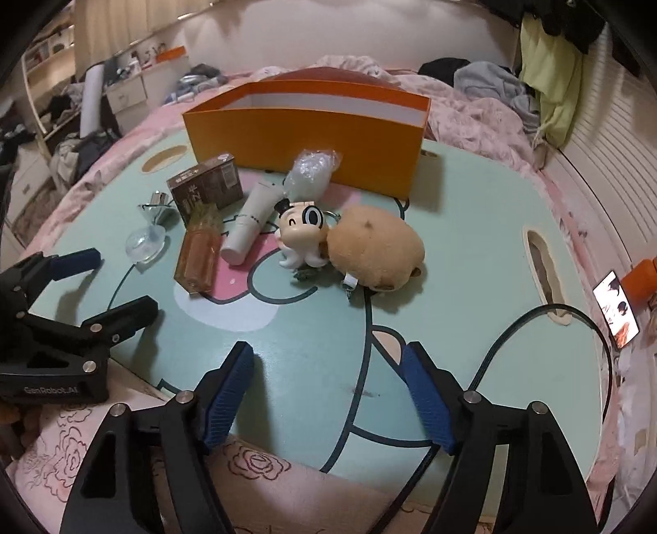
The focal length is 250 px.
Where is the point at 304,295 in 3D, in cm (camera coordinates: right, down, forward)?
(-1.4, 1.3, 14.3)

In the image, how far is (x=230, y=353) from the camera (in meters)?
0.101

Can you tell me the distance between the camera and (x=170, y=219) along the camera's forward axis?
0.606ft

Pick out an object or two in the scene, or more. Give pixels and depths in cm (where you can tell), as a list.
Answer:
- orange box (303, 136): 18.0 cm
- tan plush (378, 251): 12.6 cm
- lit phone (618, 312)
- black cable (525, 318)

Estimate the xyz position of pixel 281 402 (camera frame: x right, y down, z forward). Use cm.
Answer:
(-2.2, 6.2, 10.8)

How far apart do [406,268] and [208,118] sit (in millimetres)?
218

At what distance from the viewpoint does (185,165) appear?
9.41 inches

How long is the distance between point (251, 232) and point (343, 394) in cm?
11.3

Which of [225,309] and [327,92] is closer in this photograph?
[225,309]

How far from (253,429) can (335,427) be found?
0.039 meters

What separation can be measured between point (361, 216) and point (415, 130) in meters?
0.083

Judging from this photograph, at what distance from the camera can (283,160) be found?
0.204 metres

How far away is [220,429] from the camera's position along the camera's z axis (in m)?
0.067

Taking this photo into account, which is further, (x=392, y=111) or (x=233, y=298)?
(x=392, y=111)

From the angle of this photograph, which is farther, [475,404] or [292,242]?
[292,242]

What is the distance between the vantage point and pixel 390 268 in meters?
0.127

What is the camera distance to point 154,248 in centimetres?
16.4

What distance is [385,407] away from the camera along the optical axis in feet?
0.344
